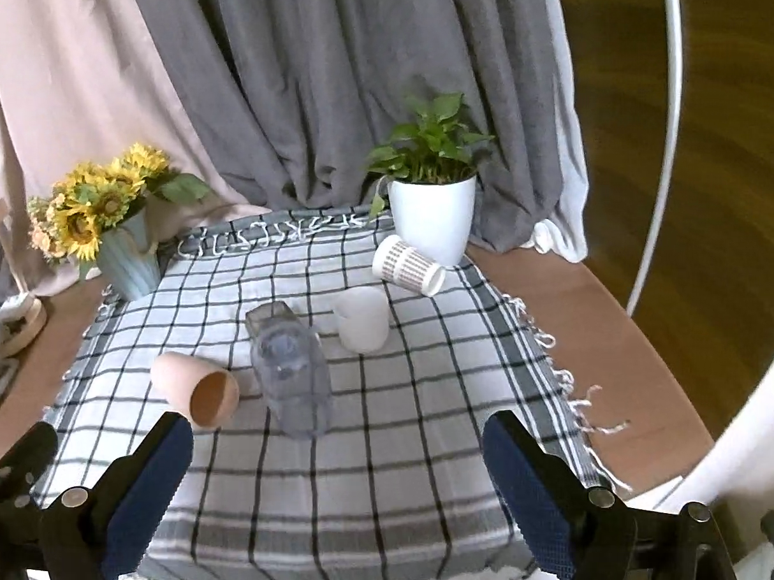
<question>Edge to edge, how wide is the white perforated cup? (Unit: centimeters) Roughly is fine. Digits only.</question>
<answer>6</answer>
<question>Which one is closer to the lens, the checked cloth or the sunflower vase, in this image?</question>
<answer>checked cloth</answer>
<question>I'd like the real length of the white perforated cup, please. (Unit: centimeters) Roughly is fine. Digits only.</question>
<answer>11</answer>
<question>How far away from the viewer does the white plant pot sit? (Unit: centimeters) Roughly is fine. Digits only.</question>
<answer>56</answer>
